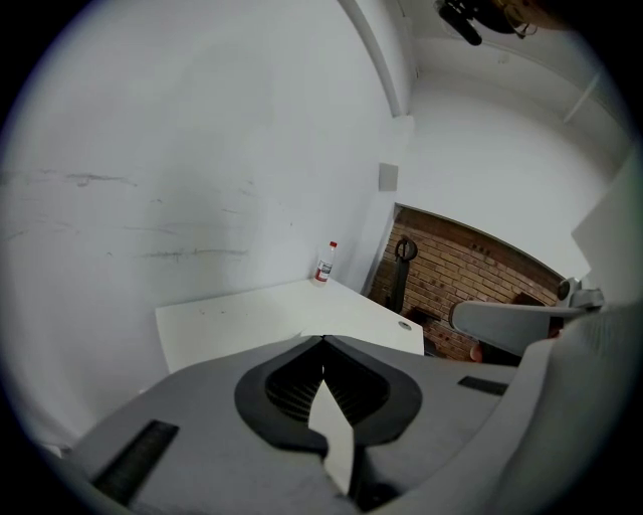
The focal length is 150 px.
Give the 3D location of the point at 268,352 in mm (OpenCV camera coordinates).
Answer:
(-31, 56, 76)

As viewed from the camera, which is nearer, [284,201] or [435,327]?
[284,201]

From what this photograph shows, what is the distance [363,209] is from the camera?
1.099 metres

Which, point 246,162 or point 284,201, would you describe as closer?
point 246,162

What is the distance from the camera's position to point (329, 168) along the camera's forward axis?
61.9cm

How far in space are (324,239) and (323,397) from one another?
2.211 feet

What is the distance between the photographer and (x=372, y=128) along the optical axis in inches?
30.79

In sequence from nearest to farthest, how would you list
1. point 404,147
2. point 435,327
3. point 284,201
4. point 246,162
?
point 246,162, point 284,201, point 404,147, point 435,327

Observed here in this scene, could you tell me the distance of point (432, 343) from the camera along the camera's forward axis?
1.007 meters

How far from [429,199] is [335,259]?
0.908 metres

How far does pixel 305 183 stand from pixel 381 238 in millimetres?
888

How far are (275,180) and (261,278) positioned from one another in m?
0.344

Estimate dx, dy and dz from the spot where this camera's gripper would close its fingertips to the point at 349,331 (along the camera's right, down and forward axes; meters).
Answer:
(0.079, 0.196, 0.360)

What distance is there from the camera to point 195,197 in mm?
277

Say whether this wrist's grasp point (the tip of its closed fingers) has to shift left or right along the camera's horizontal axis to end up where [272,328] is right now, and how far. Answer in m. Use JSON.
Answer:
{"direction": "left", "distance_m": 0.144}

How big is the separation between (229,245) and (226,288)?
0.138 m

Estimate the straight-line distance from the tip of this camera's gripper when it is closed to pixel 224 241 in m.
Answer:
0.400

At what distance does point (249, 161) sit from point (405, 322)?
2.875 ft

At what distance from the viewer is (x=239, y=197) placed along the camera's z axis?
36.8cm

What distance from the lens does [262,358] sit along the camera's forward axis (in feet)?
0.226

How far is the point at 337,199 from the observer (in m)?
0.760

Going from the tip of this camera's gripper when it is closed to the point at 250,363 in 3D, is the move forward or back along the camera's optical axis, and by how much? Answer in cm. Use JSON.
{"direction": "back", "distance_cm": 4.8}

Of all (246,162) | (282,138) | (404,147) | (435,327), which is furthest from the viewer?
(435,327)

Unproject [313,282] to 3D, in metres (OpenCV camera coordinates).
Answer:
(-0.044, 0.125, 0.736)

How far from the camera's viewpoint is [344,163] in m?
0.692

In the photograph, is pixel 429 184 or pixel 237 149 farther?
pixel 429 184

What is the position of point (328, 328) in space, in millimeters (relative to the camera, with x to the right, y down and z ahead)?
(16, 228, 454)
